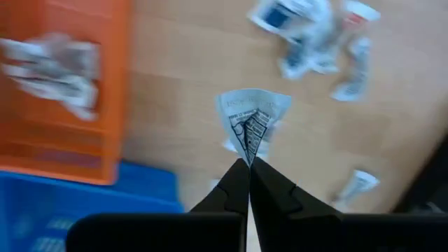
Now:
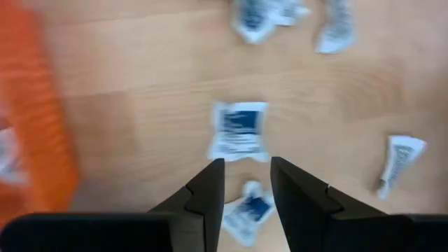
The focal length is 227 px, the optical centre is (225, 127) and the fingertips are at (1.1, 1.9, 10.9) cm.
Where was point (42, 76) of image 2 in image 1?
[123, 53]
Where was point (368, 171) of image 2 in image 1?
[331, 188]
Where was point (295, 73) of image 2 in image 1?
[309, 107]
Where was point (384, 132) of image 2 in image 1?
[354, 166]
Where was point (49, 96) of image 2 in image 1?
[123, 69]
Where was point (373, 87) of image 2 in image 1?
[362, 133]
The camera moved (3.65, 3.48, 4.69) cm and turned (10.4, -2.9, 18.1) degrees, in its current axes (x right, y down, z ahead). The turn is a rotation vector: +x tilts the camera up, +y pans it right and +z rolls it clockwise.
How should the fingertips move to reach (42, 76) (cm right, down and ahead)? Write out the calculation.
In image 1: (123, 53)
Lens distortion: small
Corrected for the turn = (123, 53) rotated by (-10.4, 2.9, -18.1) degrees = (128, 128)
Disparity in x = 128 − 42 = 86 px
Pixels from centre = 128 − 225 = -97 px
Depth = (focal length × move right − pixels from centre × move ahead) / disparity = (227 × 3.65 − (-97) × 4.69) / 86 = (828.55 − (-454.93)) / 86 = 1283.48 / 86 = 14.9 cm
Right of the camera ≈ -12.2 cm
Down from the camera ≈ -3.3 cm
From the fingertips = (right, down, depth) − fingertips = (-12.2, -3.3, 14.9) − (1.1, 1.9, 10.9) = (-13.3, -5.2, 4.0) cm
Is that point where the fingertips would close? no
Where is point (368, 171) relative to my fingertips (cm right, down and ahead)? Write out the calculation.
In image 1: (331, 188)
Lens distortion: small
Corrected for the turn = (331, 188) rotated by (-10.4, 2.9, -18.1) degrees = (373, 194)
Disparity in y = 194 − 171 = 23 px
Pixels from centre = 194 − 127 = 67 px
Depth = (focal length × move down − pixels from centre × move ahead) / disparity = (227 × 3.48 − 67 × 4.69) / 23 = (789.96 − 314.23) / 23 = 475.73 / 23 = 20.7 cm
Right of the camera = (x − centre x) × depth / focal length = (368 − 225) × 20.7 / 227 = 13.0 cm
Down from the camera = (y − centre y) × depth / focal length = (171 − 127) × 20.7 / 227 = 4.0 cm
From the fingertips = (right, down, depth) − fingertips = (13.0, 4.0, 20.7) − (1.1, 1.9, 10.9) = (11.9, 2.1, 9.8) cm
Is that point where the fingertips would close? no
